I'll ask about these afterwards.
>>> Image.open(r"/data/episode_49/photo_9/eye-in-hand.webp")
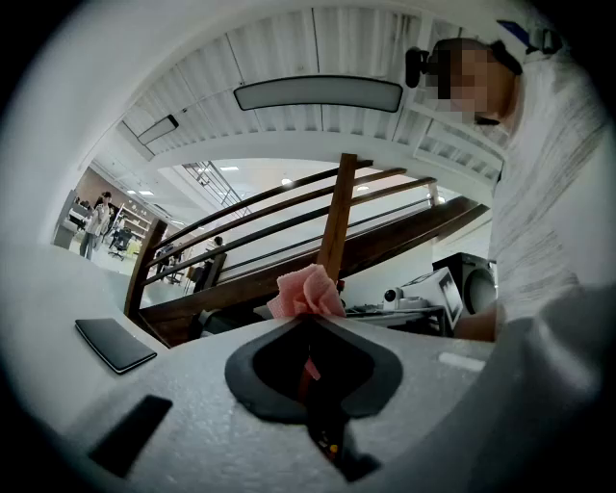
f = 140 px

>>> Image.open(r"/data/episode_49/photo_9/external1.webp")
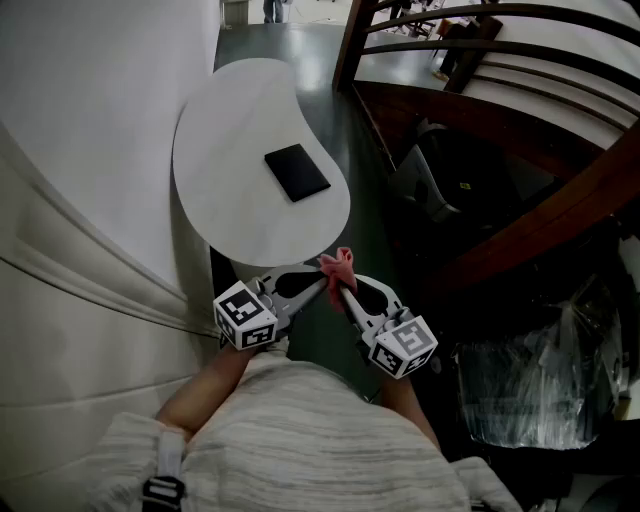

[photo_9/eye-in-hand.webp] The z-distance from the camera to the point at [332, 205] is 1.1m.
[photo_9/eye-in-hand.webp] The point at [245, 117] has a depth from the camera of 1.3m.
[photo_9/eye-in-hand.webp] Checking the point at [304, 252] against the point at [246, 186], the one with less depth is the point at [304, 252].
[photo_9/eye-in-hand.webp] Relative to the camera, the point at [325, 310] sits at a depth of 0.1m.
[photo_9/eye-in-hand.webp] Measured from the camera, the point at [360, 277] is 2.4m away.
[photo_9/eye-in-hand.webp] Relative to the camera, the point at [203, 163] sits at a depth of 3.6m.
